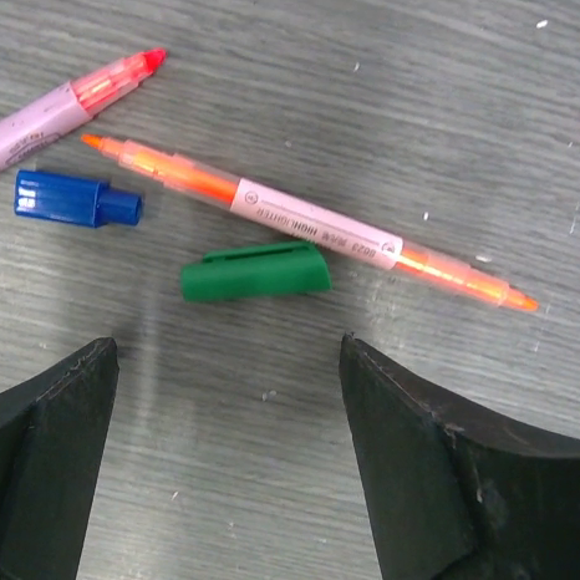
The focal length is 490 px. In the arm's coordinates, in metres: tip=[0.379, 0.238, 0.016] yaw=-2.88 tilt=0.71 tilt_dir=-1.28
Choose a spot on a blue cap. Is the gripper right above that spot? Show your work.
Blue cap: pixel (54, 197)
Where the gripper would land: (224, 343)
Gap right in the image ≈ -0.045 m
Gap up in the image ≈ 0.044 m
Image right, in the arm's axes = (cos(yaw), sin(yaw)) = (cos(-2.88), sin(-2.88)) = (-0.966, -0.259)
Image up, in the arm's axes = (-sin(yaw), cos(yaw)) = (0.259, -0.966)
Move = gap right · image right + gap up · image up = -0.045 · (-0.966, -0.259) + 0.044 · (0.259, -0.966) = (0.055, -0.031) m
New position = tip + move = (0.379, 0.238) + (0.055, -0.031) = (0.434, 0.207) m
Length of the move = √(0.055² + (-0.031)²) = 0.063 m
Lined up (within 0.02 m)? 0.063 ≥ 0.02, so no
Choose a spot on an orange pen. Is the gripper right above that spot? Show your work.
Orange pen: pixel (242, 197)
Where the gripper would land: (224, 343)
Gap right in the image ≈ 0.006 m
Gap up in the image ≈ 0.044 m
Image right, in the arm's axes = (cos(yaw), sin(yaw)) = (cos(-2.88), sin(-2.88)) = (-0.966, -0.259)
Image up, in the arm's axes = (-sin(yaw), cos(yaw)) = (0.259, -0.966)
Move = gap right · image right + gap up · image up = 0.006 · (-0.966, -0.259) + 0.044 · (0.259, -0.966) = (0.006, -0.044) m
New position = tip + move = (0.379, 0.238) + (0.006, -0.044) = (0.385, 0.194) m
Length of the move = √(0.006² + (-0.044)²) = 0.044 m
Lined up (within 0.02 m)? 0.044 ≥ 0.02, so no
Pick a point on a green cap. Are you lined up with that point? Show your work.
Green cap: pixel (291, 268)
Where the gripper would land: (224, 343)
Gap right in the image ≈ 0.020 m
Gap up in the image ≈ 0.025 m
Image right, in the arm's axes = (cos(yaw), sin(yaw)) = (cos(-2.88), sin(-2.88)) = (-0.966, -0.259)
Image up, in the arm's axes = (-sin(yaw), cos(yaw)) = (0.259, -0.966)
Move = gap right · image right + gap up · image up = 0.020 · (-0.966, -0.259) + 0.025 · (0.259, -0.966) = (-0.013, -0.029) m
New position = tip + move = (0.379, 0.238) + (-0.013, -0.029) = (0.366, 0.209) m
Length of the move = √((-0.013)² + (-0.029)²) = 0.032 m
Lined up (within 0.02 m)? 0.032 ≥ 0.02, so no
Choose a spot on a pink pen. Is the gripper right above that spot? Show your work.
Pink pen: pixel (79, 100)
Where the gripper would land: (224, 343)
Gap right in the image ≈ -0.037 m
Gap up in the image ≈ 0.070 m
Image right, in the arm's axes = (cos(yaw), sin(yaw)) = (cos(-2.88), sin(-2.88)) = (-0.966, -0.259)
Image up, in the arm's axes = (-sin(yaw), cos(yaw)) = (0.259, -0.966)
Move = gap right · image right + gap up · image up = -0.037 · (-0.966, -0.259) + 0.070 · (0.259, -0.966) = (0.054, -0.058) m
New position = tip + move = (0.379, 0.238) + (0.054, -0.058) = (0.433, 0.180) m
Length of the move = √(0.054² + (-0.058)²) = 0.079 m
Lined up (within 0.02 m)? 0.079 ≥ 0.02, so no
